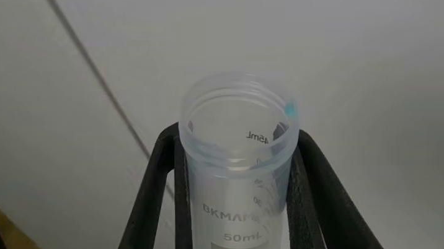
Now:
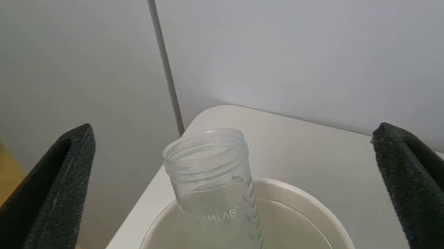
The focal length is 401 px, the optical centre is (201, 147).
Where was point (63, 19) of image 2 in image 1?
[112, 204]
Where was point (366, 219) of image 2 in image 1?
out of view
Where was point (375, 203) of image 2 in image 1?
out of view
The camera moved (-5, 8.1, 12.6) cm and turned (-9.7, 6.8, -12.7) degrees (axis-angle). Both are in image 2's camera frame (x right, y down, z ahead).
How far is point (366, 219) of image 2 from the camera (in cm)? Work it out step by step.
Match in image 1: out of view, so can't triangulate
Depth ≈ 27.0 cm
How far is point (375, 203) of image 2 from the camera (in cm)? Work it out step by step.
Match in image 1: out of view, so can't triangulate
Depth ≈ 27.8 cm
